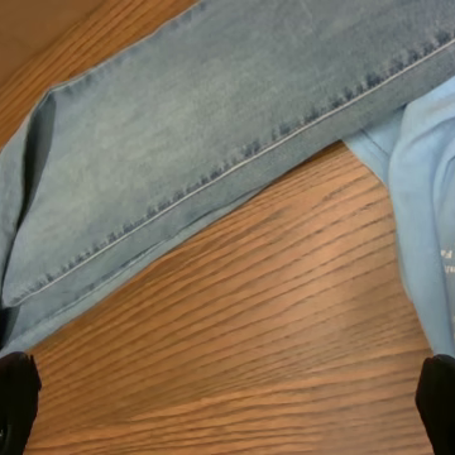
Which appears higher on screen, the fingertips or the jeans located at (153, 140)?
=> the jeans located at (153, 140)
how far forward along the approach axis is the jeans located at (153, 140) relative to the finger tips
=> 11.4 in
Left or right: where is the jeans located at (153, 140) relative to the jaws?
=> left
